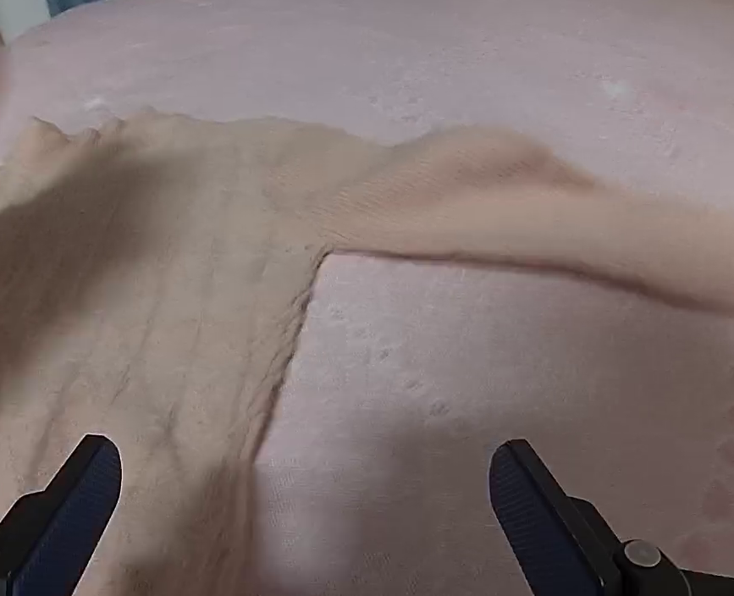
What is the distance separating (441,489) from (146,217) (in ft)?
0.773

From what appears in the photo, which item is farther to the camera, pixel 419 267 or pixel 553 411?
pixel 419 267

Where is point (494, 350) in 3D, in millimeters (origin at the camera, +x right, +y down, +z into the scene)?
(57, 23, 227)

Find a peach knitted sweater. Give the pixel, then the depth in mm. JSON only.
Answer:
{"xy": [127, 304], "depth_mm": 242}

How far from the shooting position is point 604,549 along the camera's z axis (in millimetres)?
75

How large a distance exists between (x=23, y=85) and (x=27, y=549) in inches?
32.79

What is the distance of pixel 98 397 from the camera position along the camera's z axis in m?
0.202

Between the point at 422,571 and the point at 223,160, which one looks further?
the point at 223,160

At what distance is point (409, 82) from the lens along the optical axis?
46.6 centimetres

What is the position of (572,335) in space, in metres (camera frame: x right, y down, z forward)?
(0.095, 0.017, 0.230)

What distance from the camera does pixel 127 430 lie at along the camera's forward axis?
0.192m

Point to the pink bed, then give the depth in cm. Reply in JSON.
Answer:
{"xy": [550, 84], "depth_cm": 45.7}

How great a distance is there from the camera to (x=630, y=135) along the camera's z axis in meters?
0.377

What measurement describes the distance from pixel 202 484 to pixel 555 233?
0.722ft

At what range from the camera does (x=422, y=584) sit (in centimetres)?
15.4

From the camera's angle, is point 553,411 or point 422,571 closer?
point 422,571

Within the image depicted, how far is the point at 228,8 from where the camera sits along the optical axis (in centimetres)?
81.4

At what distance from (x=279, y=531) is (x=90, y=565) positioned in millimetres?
70

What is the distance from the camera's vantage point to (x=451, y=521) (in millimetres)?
171
